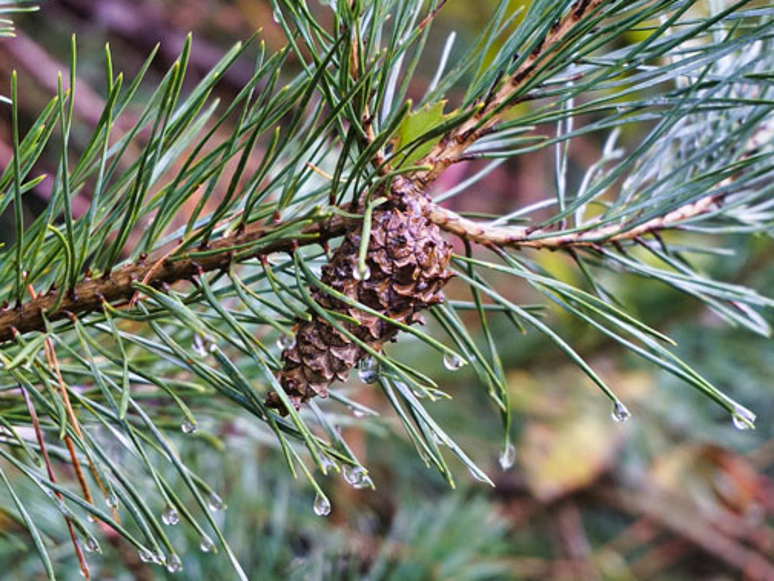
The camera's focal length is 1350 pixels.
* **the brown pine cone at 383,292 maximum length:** 49 millimeters
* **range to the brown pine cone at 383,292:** 260 millimeters
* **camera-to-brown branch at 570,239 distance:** 296 millimeters
